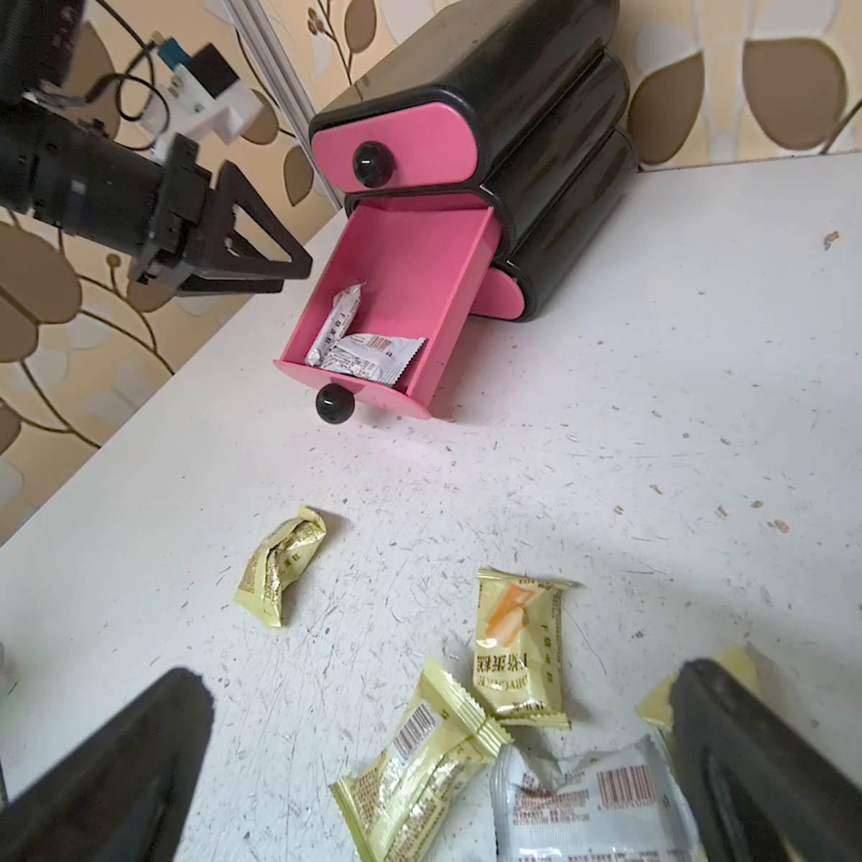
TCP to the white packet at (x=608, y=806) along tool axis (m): 0.046
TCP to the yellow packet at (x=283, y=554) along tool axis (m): 0.203
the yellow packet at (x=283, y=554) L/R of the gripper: left
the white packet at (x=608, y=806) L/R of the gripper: right
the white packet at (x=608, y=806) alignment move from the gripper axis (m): 0.071 right and 0.125 down
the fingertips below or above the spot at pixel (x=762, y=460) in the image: below
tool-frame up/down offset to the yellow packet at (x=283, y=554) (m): 0.141 down
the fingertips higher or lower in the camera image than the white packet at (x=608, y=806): higher
